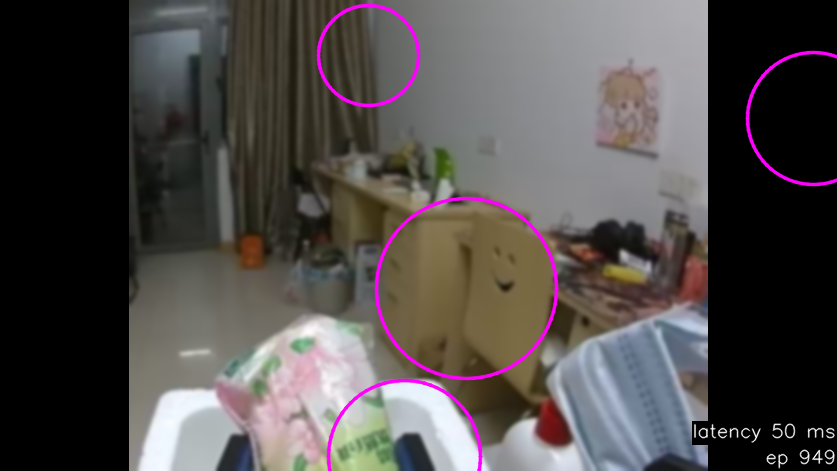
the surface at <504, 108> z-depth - 7.0 feet
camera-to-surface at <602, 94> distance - 5.0 feet
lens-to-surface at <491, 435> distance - 5.1 feet
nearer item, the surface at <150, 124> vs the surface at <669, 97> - the surface at <669, 97>
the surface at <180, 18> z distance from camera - 9.9 feet
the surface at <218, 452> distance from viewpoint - 0.7 feet
